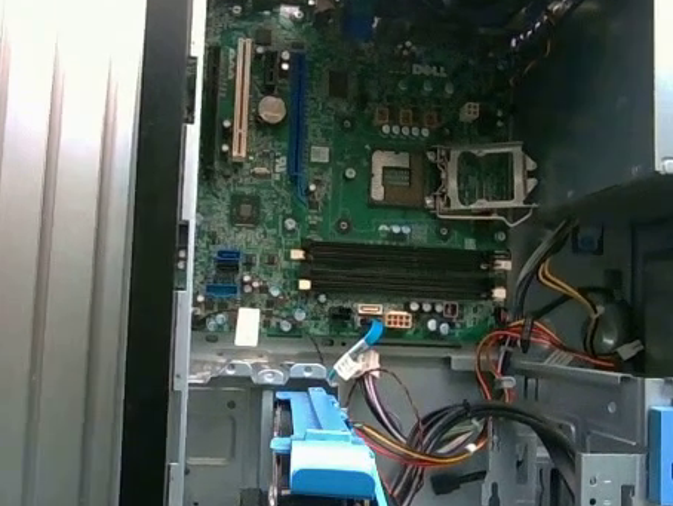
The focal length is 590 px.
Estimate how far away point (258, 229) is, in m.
0.420
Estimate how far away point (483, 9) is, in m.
0.380
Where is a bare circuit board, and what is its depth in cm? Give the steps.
Location: (326, 232)
Opposite edges: (348, 335), (363, 37)
Size in the image = √((363 - 348)² + (335 - 37)²) = 298 px
True size ≈ 22.1 cm
Depth = focal length · true size / size in the image = 590 · 22.1 / 298 = 43.8 cm
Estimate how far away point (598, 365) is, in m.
0.425
